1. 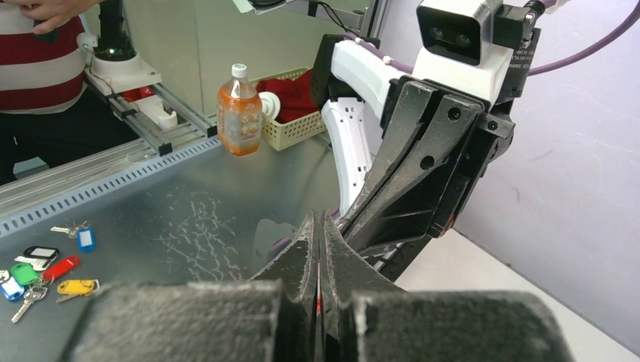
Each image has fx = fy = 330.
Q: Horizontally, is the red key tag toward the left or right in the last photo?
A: left
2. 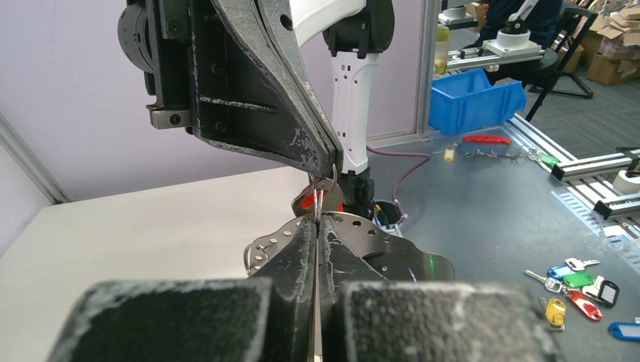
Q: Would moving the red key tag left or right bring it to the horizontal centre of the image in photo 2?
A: left
